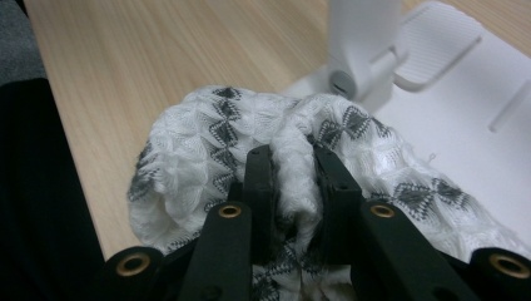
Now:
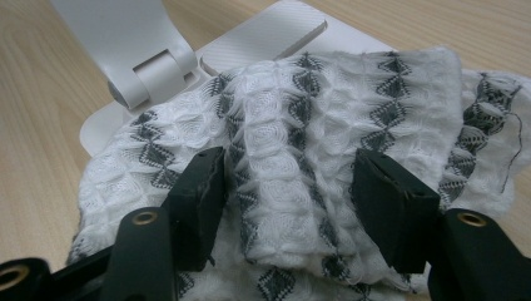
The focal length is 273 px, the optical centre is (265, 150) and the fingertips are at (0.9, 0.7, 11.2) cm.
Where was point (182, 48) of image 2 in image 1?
[403, 47]
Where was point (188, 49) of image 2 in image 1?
[406, 49]
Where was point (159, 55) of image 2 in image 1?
[386, 52]
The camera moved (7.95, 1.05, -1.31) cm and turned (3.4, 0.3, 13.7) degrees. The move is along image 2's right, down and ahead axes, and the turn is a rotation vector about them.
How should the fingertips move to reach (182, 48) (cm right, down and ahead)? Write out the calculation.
In image 1: (403, 47)
Lens distortion: small
Without the rotation = (403, 47) rotated by (-3.4, -0.3, -13.7) degrees = (372, 37)
Parallax in x = 372 - 182 = 190 px
Pixels from centre = 372 - 265 = 107 px
Depth = (focal length × move right - pixels from centre × move ahead) / parallax = (273 × 7.95 - 107 × (-1.31)) / 190 = (2170.35 - (-140.17)) / 190 = 2310.52 / 190 = 12.2 cm
Right of the camera = (x - centre x) × depth / focal length = (182 - 265) × 12.2 / 273 = -3.7 cm
Down from the camera = (y - centre y) × depth / focal length = (48 - 150) × 12.2 / 273 = -4.6 cm
Offset = (right, down, depth) - fingertips = (-3.7, -4.6, 12.2) - (0.9, 0.7, 11.2) = (-4.6, -5.3, 1.0) cm
Between the fingers? no
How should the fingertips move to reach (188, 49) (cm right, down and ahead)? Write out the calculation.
In image 1: (406, 49)
Lens distortion: small
Without the rotation = (406, 49) rotated by (-3.4, -0.3, -13.7) degrees = (376, 38)
Parallax in x = 376 - 188 = 188 px
Pixels from centre = 376 - 265 = 111 px
Depth = (focal length × move right - pixels from centre × move ahead) / parallax = (273 × 7.95 - 111 × (-1.31)) / 188 = (2170.35 - (-145.41)) / 188 = 2315.76 / 188 = 12.3 cm
Right of the camera = (x - centre x) × depth / focal length = (188 - 265) × 12.3 / 273 = -3.5 cm
Down from the camera = (y - centre y) × depth / focal length = (49 - 150) × 12.3 / 273 = -4.6 cm
Offset = (right, down, depth) - fingertips = (-3.5, -4.6, 12.3) - (0.9, 0.7, 11.2) = (-4.4, -5.3, 1.1) cm
Between the fingers? no
